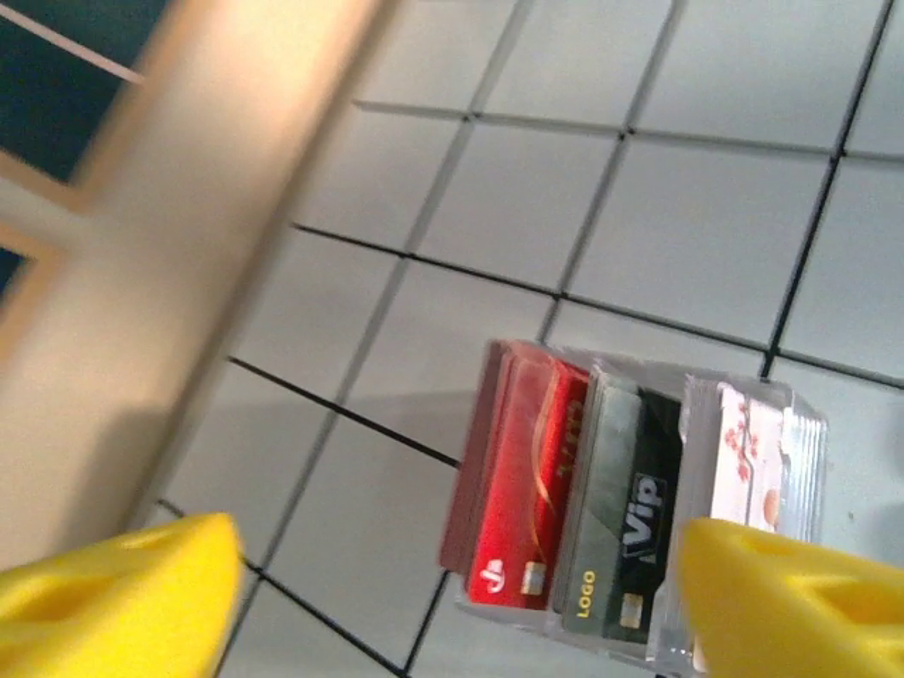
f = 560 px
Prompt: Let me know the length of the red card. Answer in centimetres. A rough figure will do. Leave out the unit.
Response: 9

